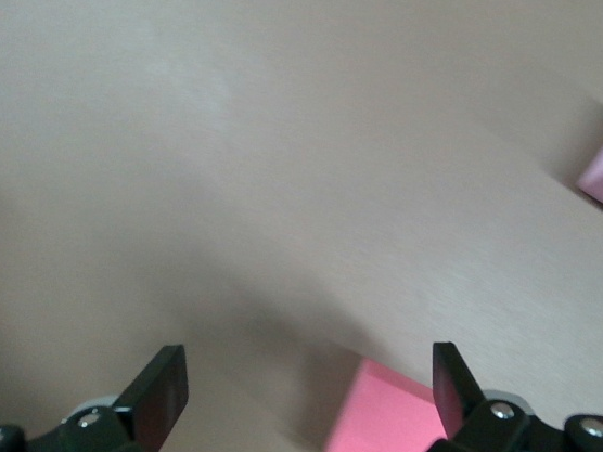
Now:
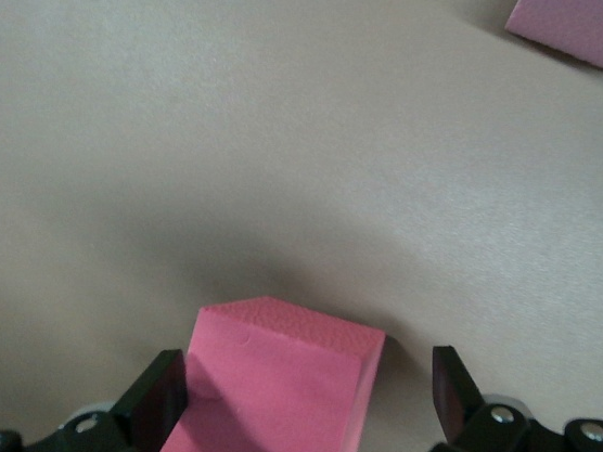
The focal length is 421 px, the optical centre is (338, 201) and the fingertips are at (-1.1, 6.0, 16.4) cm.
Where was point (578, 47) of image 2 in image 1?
out of view
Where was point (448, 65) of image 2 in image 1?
[532, 204]
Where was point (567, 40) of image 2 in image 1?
out of view
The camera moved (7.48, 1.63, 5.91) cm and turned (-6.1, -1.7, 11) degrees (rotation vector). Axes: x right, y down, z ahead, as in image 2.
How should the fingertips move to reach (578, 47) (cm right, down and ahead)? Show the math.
In image 1: out of view, so can't triangulate
Depth by eye ≈ 18.8 cm
Right of the camera = (x − centre x) × depth / focal length = (578 − 338) × 18.8 / 421 = 10.7 cm
Down from the camera = (y − centre y) × depth / focal length = (47 − 201) × 18.8 / 421 = -6.9 cm
From the fingertips = (right, down, depth) − fingertips = (10.7, -6.9, 18.8) − (-1.1, 6.0, 16.4) = (11.8, -12.9, 2.4) cm
Between the fingers? no
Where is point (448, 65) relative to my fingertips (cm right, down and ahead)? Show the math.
In image 1: (532, 204)
Lens distortion: small
With the camera's turn undone = (532, 204) rotated by (6.1, 1.7, -11) degrees = (542, 120)
Parallax in x = 542 − 448 = 94 px
Pixels from centre = 542 − 338 = 204 px
Depth = (focal length × move right − pixels from centre × move ahead) / parallax = (421 × 7.48 − 204 × 5.91) / 94 = (3149.08 − 1205.64) / 94 = 1943.44 / 94 = 20.7 cm
Right of the camera = (x − centre x) × depth / focal length = (448 − 338) × 20.7 / 421 = 5.4 cm
Down from the camera = (y − centre y) × depth / focal length = (65 − 201) × 20.7 / 421 = -6.7 cm
From the fingertips = (right, down, depth) − fingertips = (5.4, -6.7, 20.7) − (-1.1, 6.0, 16.4) = (6.5, -12.7, 4.3) cm
Between the fingers? no
